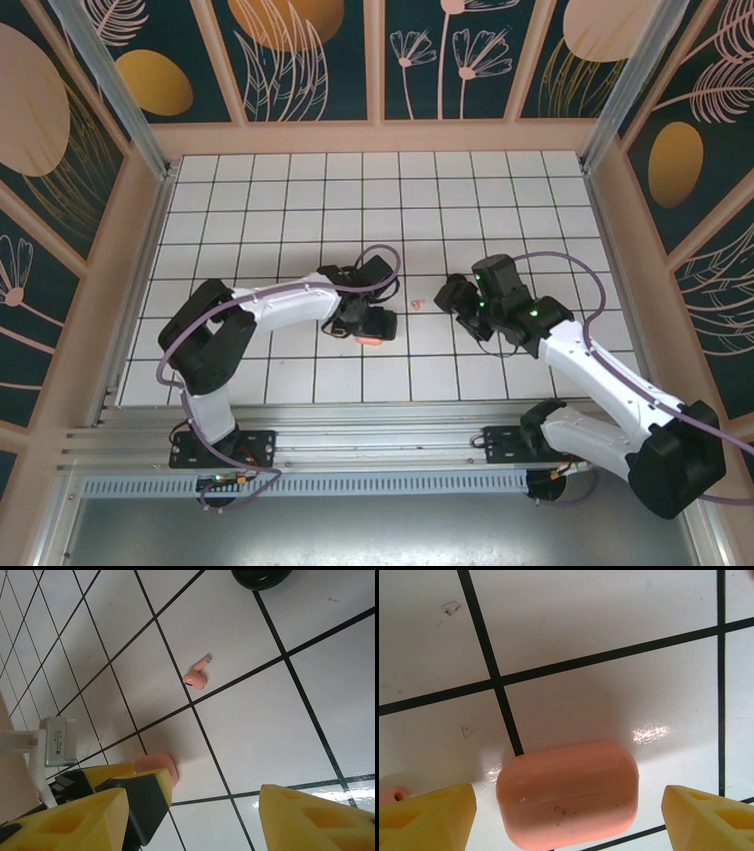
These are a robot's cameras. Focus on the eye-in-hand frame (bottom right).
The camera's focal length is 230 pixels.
Operator: Can you estimate how far the spot at (505,701) is from the closed pink charging case seen at (568,795) (centimeters)?
Robot: They're about 4.6 centimeters apart.
Operator: Can you estimate how far the spot at (388,583) is from the spot at (539,670) (centimeters)?
Robot: They're about 5.9 centimeters apart.
Operator: Can you estimate how far the spot at (595,665) is from the spot at (472,632) (centimeters)?
Robot: They're about 5.0 centimeters apart.
Operator: Can you estimate how far the spot at (440,613) is from the spot at (673,793) (centimeters)?
Robot: They're about 10.5 centimeters apart.
Operator: Depth of the closed pink charging case seen at (568,795) from the viewer (centimeters)?
Robot: 9.0 centimeters or so.
Operator: Give the depth of the spot at (595,665) relative to the camera. I need it in centimeters.
Robot: The spot at (595,665) sits about 9.7 centimeters away.
Operator: Report the depth value at the spot at (388,583). I need it in centimeters.
Robot: Looks like 7.9 centimeters.
